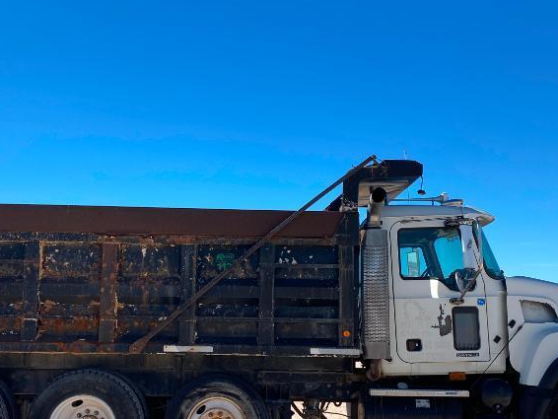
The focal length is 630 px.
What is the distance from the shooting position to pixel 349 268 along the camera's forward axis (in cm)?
708

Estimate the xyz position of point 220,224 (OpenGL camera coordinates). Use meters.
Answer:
(-0.67, -0.17, -7.09)

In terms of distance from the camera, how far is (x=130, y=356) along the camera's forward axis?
7014 mm

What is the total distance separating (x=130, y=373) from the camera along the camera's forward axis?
23.1ft

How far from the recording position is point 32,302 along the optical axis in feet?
22.6

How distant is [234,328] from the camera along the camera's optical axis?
6926mm

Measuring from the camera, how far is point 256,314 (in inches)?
274

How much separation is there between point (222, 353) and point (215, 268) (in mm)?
939

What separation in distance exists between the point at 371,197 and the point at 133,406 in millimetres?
3583

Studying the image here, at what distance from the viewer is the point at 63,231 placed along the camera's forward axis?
23.1ft

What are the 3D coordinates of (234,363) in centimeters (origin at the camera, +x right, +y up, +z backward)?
(-51, -174, -705)

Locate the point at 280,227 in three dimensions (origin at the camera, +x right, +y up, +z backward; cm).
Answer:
(1, -20, -699)

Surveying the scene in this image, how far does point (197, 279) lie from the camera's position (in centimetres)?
702

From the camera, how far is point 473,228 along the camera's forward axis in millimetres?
7359

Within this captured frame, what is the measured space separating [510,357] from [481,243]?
1.31 m

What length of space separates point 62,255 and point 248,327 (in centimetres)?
225

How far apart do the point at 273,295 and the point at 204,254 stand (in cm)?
90

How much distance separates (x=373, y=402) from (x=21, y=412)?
4.01 metres
